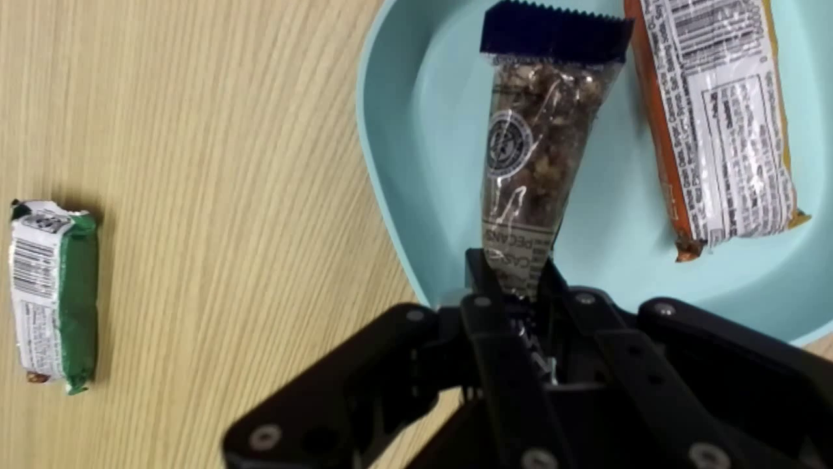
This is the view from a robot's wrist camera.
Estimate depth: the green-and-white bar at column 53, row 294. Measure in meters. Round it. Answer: 0.27
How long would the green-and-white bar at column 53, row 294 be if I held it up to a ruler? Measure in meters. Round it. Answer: 0.11
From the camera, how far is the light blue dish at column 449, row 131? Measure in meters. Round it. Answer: 0.22
